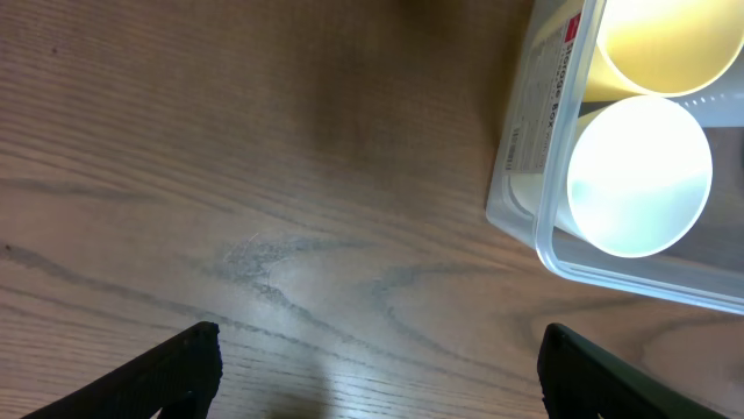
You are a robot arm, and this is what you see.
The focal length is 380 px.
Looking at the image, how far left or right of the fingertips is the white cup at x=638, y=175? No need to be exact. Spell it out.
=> Right by thirteen centimetres.
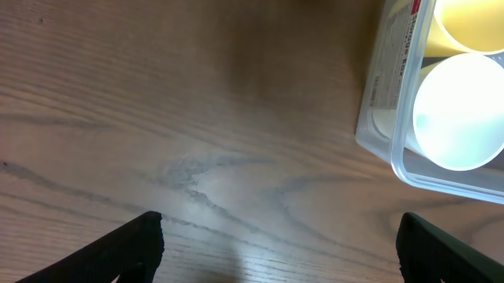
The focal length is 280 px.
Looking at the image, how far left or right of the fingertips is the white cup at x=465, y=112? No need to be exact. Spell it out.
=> Right by thirteen centimetres.
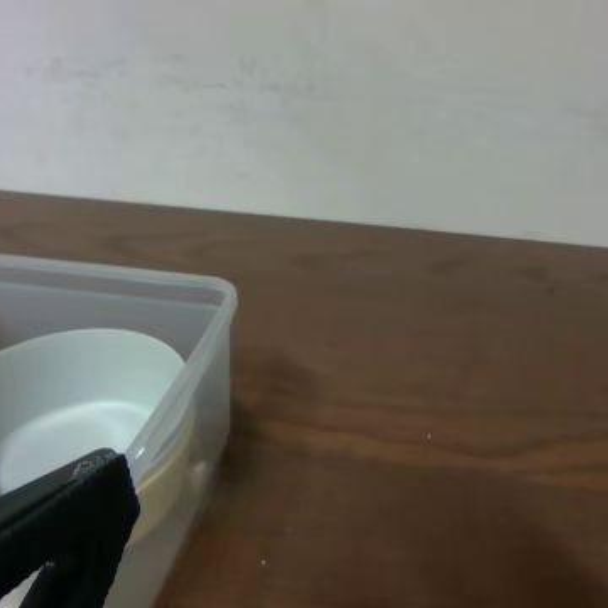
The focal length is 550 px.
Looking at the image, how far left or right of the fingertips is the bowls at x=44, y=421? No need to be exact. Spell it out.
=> Left by nineteen centimetres.
